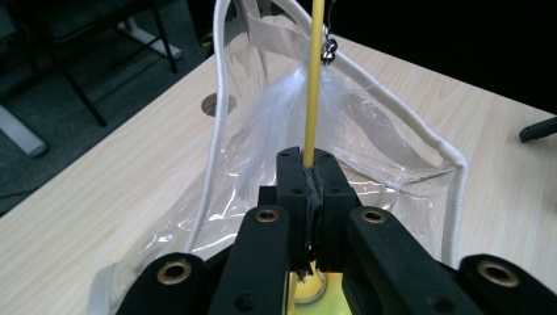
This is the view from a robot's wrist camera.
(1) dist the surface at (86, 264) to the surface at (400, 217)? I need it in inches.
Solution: ~13.2 inches.
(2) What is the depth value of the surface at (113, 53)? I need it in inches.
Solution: ~59.5 inches.
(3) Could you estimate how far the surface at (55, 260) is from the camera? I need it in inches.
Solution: ~11.4 inches.
